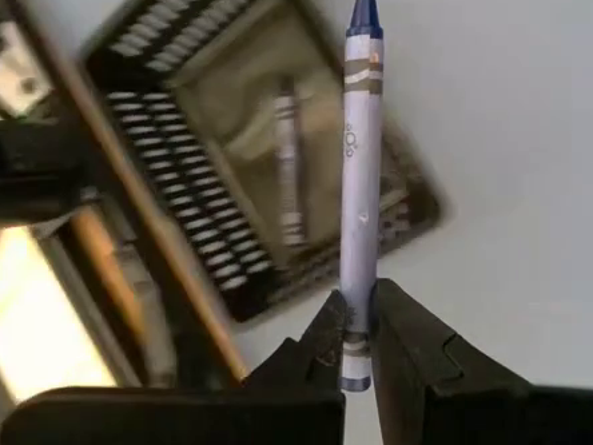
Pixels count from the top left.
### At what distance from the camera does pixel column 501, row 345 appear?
0.219 m.

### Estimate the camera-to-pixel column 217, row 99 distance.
0.244 m.

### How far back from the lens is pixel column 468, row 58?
0.204 m.

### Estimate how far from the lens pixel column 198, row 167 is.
0.241 m.

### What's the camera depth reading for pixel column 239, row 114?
0.241 m.

